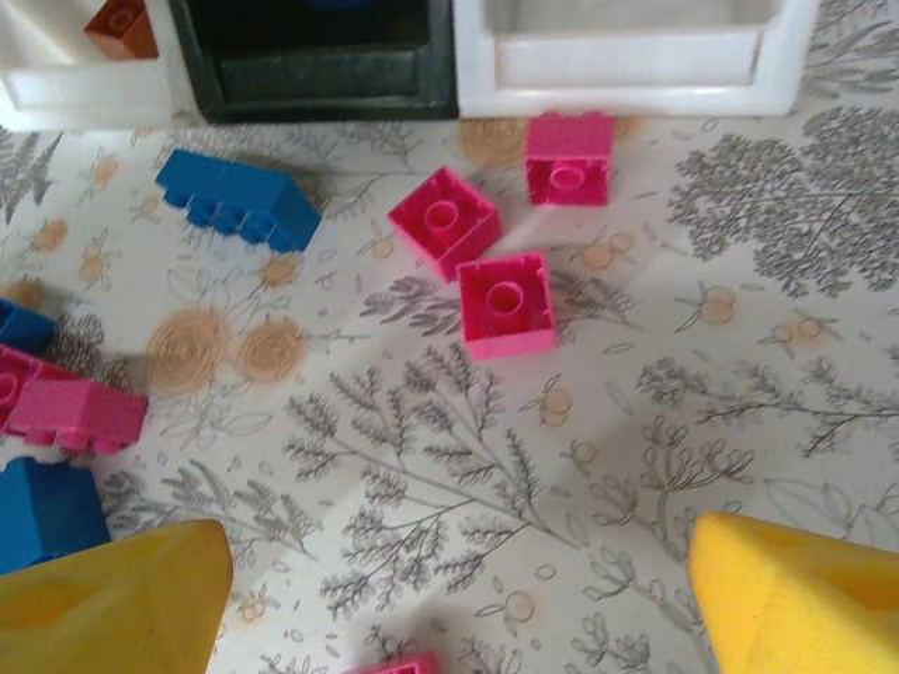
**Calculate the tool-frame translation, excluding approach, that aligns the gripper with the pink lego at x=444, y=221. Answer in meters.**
The sideways and vertical offset from the gripper's axis to the pink lego at x=444, y=221 is 0.004 m to the left and 0.021 m up.

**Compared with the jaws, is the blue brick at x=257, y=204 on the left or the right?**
The blue brick at x=257, y=204? left.

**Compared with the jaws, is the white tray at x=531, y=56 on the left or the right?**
The white tray at x=531, y=56? right.

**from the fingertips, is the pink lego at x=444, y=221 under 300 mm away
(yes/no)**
yes

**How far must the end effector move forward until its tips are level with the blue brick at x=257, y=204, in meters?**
Estimated 0.153 m.

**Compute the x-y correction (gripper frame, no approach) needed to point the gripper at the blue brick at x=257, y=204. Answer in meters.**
It's 0.079 m to the left and 0.027 m up in the gripper's frame.

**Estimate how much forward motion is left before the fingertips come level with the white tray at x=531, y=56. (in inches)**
It's 6.2 in.

